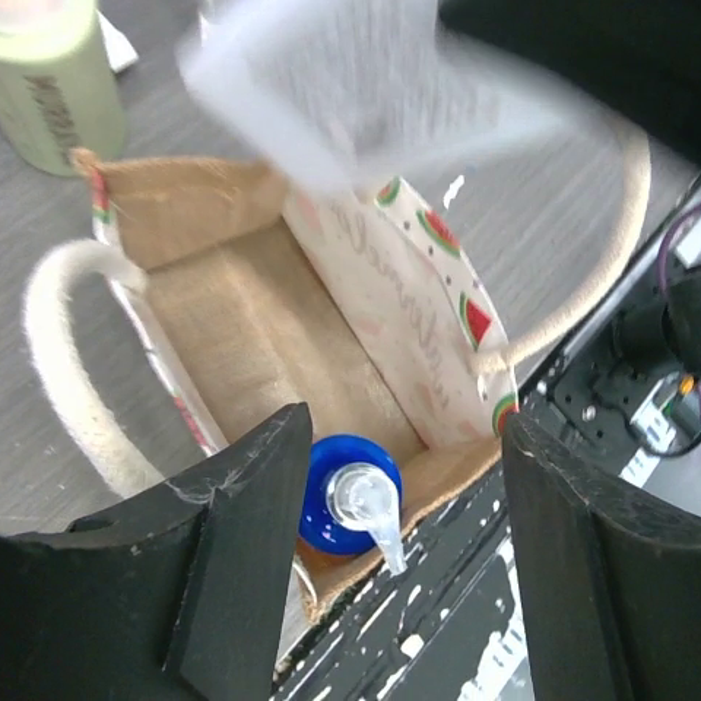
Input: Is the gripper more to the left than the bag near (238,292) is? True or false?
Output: False
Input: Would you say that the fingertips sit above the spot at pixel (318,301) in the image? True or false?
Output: False.
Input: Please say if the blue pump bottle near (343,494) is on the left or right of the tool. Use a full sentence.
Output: With respect to the fingers, the blue pump bottle near (343,494) is located on the left.
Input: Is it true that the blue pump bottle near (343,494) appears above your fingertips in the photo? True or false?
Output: False.
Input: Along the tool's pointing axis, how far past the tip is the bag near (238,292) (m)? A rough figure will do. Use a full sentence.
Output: Along where the gripper points, the separation between its tips and the bag near (238,292) is 0.20 m.
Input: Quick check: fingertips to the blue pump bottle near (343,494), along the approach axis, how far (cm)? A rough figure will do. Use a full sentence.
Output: In the gripper's forward direction, the gap from the tips to the blue pump bottle near (343,494) measures 2 cm.
